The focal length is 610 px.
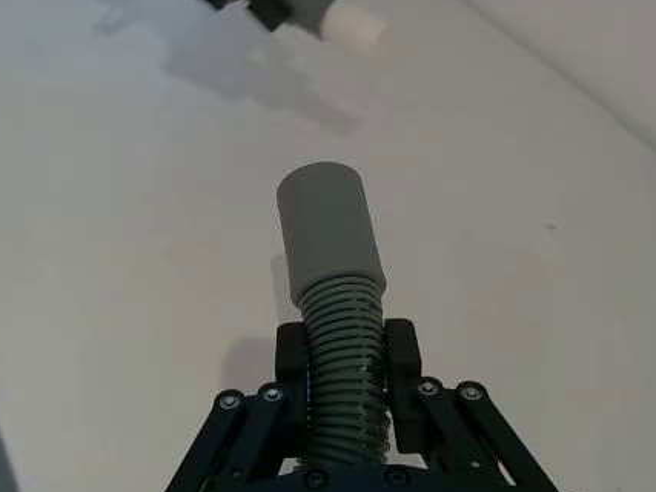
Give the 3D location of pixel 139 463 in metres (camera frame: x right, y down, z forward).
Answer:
(-0.075, 0.086, 0.240)

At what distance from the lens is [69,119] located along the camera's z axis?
354 mm

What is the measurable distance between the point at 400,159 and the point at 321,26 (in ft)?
0.391

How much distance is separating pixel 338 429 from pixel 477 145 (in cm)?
26.8

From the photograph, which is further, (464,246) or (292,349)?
(464,246)

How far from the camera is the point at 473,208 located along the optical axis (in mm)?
346

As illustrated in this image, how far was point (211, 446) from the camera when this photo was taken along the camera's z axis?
138 millimetres

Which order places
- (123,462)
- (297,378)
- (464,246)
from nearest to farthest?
1. (297,378)
2. (123,462)
3. (464,246)

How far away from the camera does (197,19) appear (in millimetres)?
423

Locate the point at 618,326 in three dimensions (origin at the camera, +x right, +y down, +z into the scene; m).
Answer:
(0.144, 0.040, 0.305)

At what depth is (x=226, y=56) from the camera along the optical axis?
1.331ft

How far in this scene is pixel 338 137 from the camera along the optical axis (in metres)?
0.377

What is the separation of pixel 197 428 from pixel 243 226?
11.2 cm

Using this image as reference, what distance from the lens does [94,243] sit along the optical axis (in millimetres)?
306

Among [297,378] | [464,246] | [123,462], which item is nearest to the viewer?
[297,378]

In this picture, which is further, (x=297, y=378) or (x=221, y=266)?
(x=221, y=266)

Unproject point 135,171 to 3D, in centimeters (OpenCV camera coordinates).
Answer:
(-10.8, -4.2, 33.6)

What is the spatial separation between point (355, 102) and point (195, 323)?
7.59 inches

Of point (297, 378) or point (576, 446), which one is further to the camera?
point (576, 446)

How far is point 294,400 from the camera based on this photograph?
151 millimetres

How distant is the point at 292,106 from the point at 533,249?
17.3cm

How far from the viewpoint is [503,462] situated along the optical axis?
0.133m
